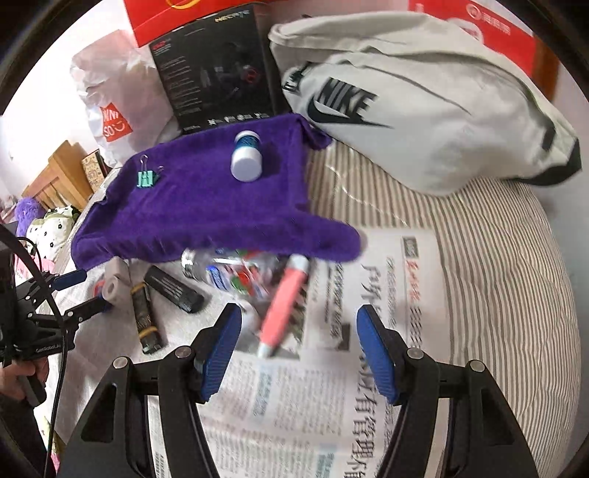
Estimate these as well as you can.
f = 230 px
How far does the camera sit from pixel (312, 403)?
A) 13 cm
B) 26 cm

A) 13 cm

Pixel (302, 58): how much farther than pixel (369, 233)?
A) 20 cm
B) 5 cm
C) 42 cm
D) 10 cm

B) 5 cm

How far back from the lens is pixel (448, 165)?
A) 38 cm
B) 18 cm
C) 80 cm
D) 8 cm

B) 18 cm

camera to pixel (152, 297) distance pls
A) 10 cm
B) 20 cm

B) 20 cm

